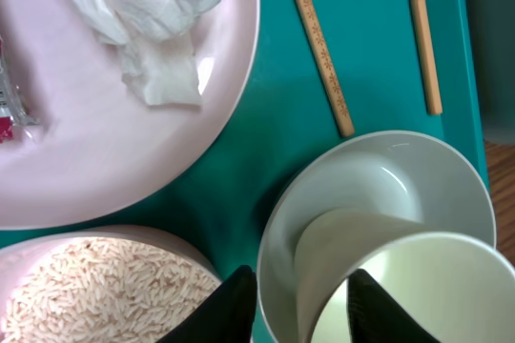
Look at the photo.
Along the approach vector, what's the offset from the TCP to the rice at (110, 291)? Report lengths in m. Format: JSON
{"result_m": 0.036}
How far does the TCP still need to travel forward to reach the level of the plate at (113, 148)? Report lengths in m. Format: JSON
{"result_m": 0.062}
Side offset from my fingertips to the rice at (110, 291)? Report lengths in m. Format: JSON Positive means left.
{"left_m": 0.092}
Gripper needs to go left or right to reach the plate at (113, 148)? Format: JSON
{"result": "left"}
